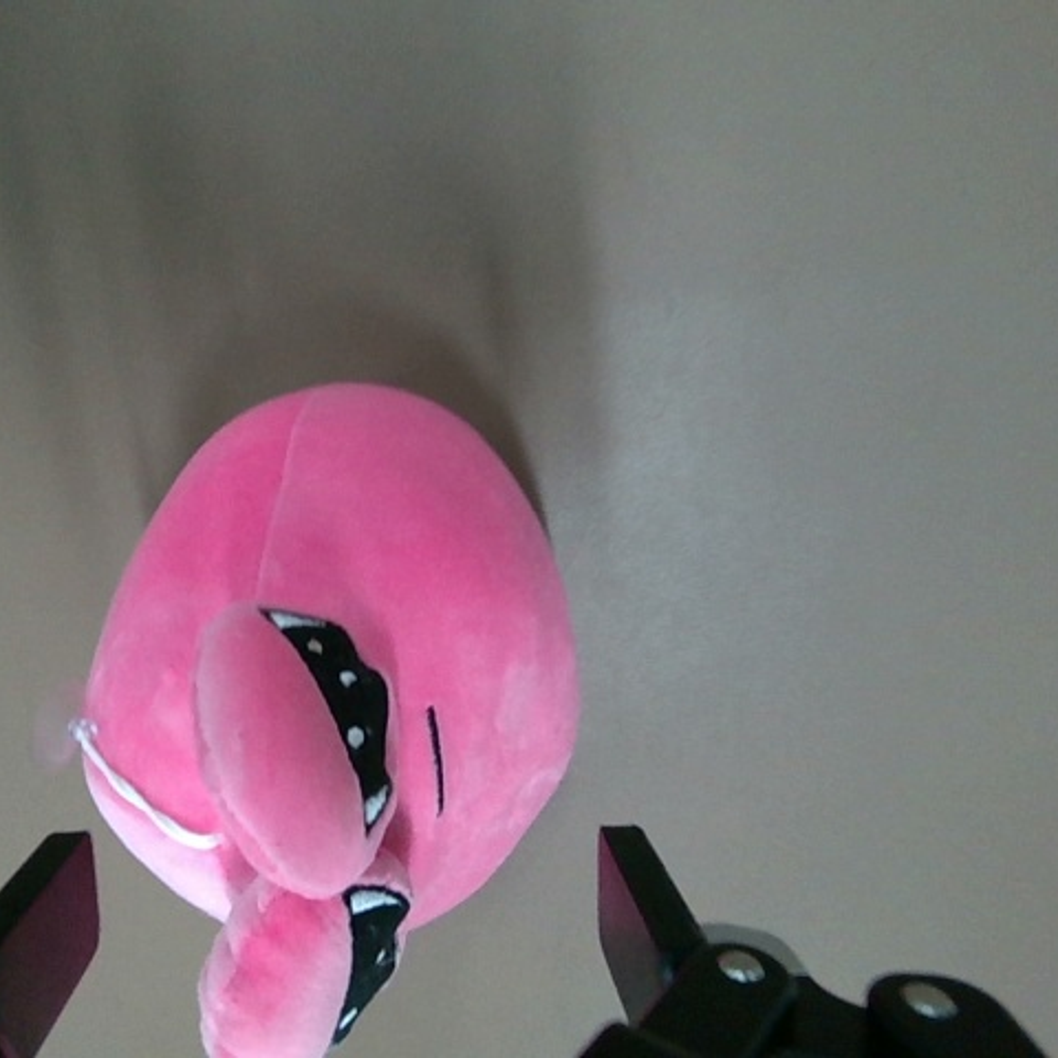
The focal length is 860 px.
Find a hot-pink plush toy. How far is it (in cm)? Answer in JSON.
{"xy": [327, 726], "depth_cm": 17.5}
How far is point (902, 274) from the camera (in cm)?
29.4
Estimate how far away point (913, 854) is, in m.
0.34
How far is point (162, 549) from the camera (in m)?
0.24
